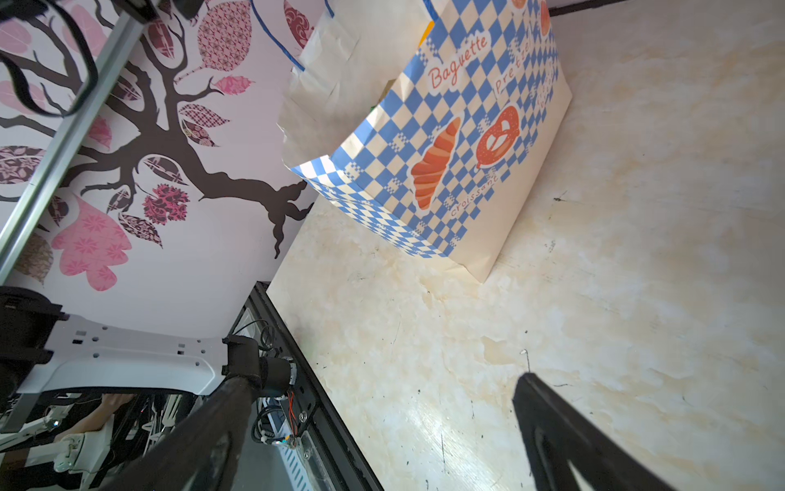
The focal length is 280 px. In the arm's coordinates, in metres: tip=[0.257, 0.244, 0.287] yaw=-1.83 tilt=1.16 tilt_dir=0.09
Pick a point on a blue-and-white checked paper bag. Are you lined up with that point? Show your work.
Blue-and-white checked paper bag: pixel (470, 113)
Going straight down, the gripper lands at: (545, 409)
Offset right in the picture ~ 0.041 m (measured in the arm's xy plane; from this camera angle, the point appears left of the landing spot)
Offset up in the picture ~ 0.176 m
Picture right, in the arm's axes = (cos(yaw), sin(yaw)) = (cos(-1.83), sin(-1.83)) = (-0.256, -0.967)
Picture up, in the arm's axes = (-sin(yaw), cos(yaw)) = (0.967, -0.256)
Move = offset right * picture right + offset up * picture up = 0.041 * (-0.256, -0.967) + 0.176 * (0.967, -0.256) = (0.160, -0.085) m
Target = tip + move = (0.257, 0.244) + (0.160, -0.085) = (0.417, 0.159) m
Length of the move = sqrt(0.160**2 + (-0.085)**2) = 0.181 m
Lined up (within 0.02 m)? 0.181 >= 0.02, so no
